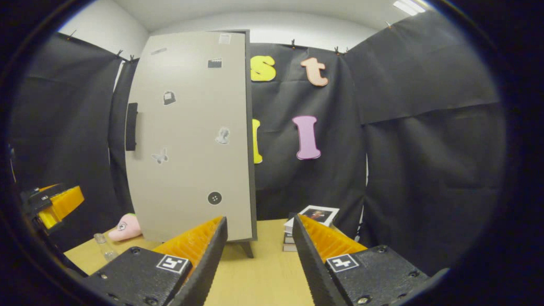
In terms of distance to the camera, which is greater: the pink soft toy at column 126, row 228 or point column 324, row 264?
the pink soft toy at column 126, row 228
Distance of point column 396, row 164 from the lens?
around 30.3 in
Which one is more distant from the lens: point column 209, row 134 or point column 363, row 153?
point column 363, row 153
